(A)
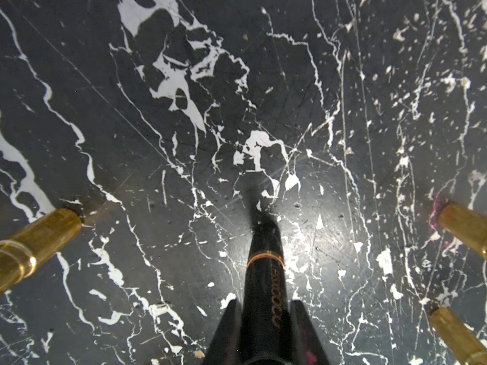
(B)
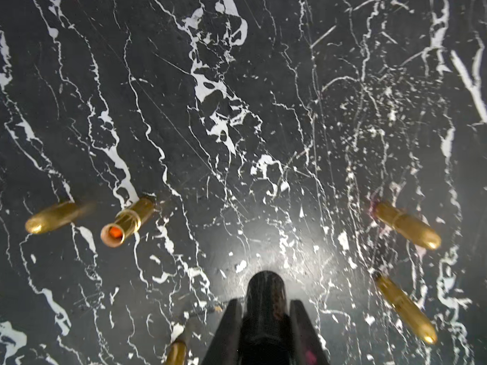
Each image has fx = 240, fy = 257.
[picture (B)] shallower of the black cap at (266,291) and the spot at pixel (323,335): black cap at (266,291)
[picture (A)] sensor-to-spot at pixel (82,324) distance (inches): 7.1
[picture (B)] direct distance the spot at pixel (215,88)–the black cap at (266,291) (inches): 6.7
